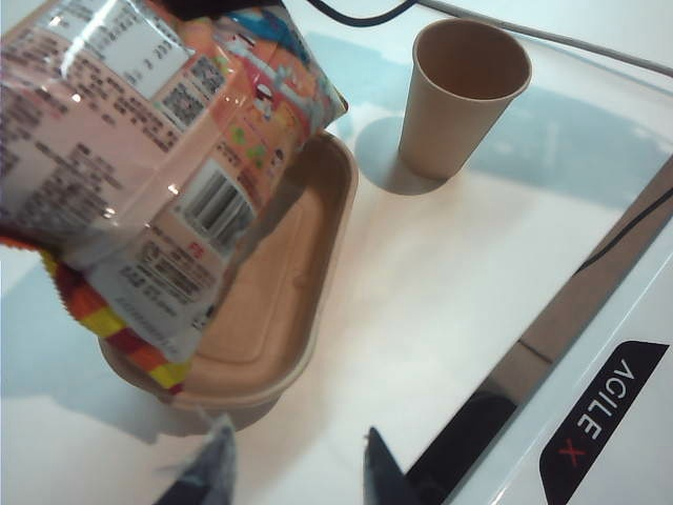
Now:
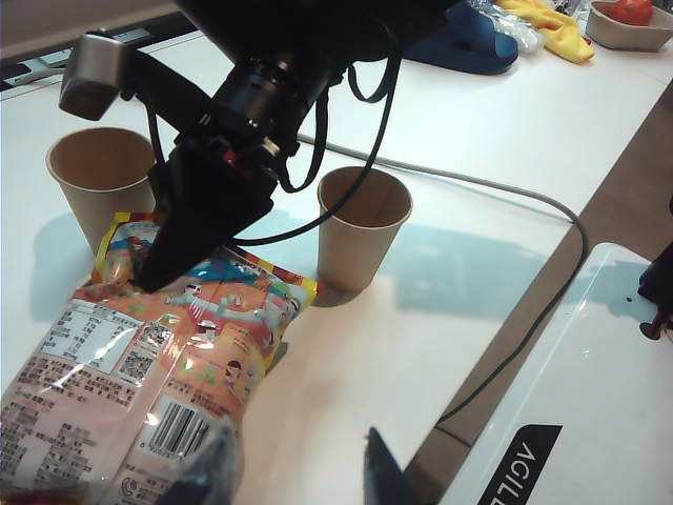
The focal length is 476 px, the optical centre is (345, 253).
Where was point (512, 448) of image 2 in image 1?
[609, 365]
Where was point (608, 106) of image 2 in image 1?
out of view
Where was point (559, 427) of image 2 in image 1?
[666, 346]
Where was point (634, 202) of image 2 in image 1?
out of view
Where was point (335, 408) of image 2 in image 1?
[413, 305]
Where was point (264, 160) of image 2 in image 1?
moved
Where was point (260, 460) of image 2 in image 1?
[331, 351]
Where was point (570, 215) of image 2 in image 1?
out of view
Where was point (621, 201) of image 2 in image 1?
out of view
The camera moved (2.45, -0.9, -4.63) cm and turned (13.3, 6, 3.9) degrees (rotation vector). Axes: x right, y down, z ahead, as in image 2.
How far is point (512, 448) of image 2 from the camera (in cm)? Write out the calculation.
In image 1: (609, 365)
Lens distortion: small
With the camera's turn undone = (609, 365) rotated by (-13.3, -6, -3.9) degrees = (576, 463)
Parallax in x = 576 - 512 = 64 px
Pixels from centre = 576 - 345 = 231 px
Depth = (focal length · move right - pixels from centre · move ahead) / parallax = (476 · 2.45 - 231 · (-4.63)) / 64 = (1166.2 - (-1069.53)) / 64 = 2235.73 / 64 = 34.9 cm
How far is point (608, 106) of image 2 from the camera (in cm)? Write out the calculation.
In image 1: out of view, so can't triangulate
Estimated depth ≈ 74.8 cm
